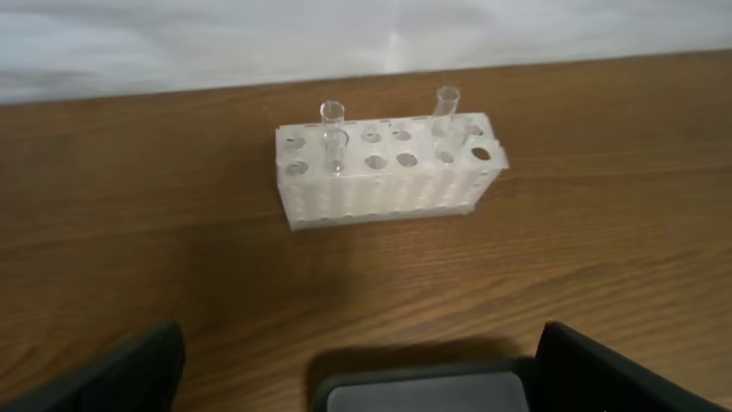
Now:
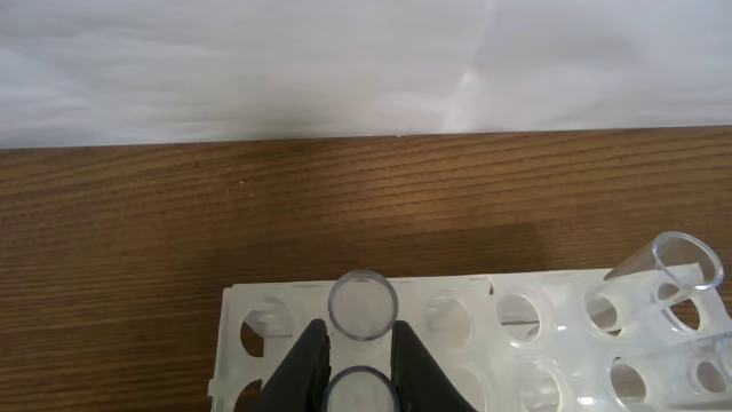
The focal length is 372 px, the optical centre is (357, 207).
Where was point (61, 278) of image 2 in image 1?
[169, 163]
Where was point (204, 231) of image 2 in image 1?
[246, 135]
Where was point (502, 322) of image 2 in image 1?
[395, 137]
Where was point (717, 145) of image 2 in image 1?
[556, 74]
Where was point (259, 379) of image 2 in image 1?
[296, 160]
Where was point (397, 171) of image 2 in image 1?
[357, 97]
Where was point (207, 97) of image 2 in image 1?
[241, 56]
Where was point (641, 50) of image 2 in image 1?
[491, 16]
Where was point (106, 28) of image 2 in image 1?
[190, 17]
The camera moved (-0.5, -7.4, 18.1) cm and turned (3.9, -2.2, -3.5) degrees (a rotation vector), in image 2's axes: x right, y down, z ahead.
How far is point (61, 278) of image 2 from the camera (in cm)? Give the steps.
Same point in image 1: (169, 163)
Lens distortion: small
Corrected for the turn = (169, 163) rotated by (-3.9, 2.2, 3.5) degrees = (190, 178)
Parallax in x = 190 - 61 = 129 px
Pixels from centre = 190 - 357 = -167 px
Depth = (focal length * move right - pixels from centre * move ahead) / parallax = (372 * (-0.5) - (-167) * 18.1) / 129 = (-186 - (-3022.7)) / 129 = 2836.7 / 129 = 22.0 cm
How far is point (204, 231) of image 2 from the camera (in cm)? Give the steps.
Same point in image 1: (246, 135)
Lens distortion: small
Corrected for the turn = (246, 135) rotated by (-3.9, 2.2, 3.5) degrees = (266, 156)
Parallax in y = 156 - 231 = -75 px
Pixels from centre = 156 - 207 = -51 px
Depth = (focal length * move down - pixels from centre * move ahead) / parallax = (372 * (-7.4) - (-51) * 18.1) / (-75) = (-2752.8 - (-923.1)) / (-75) = -1829.7 / (-75) = 24.4 cm
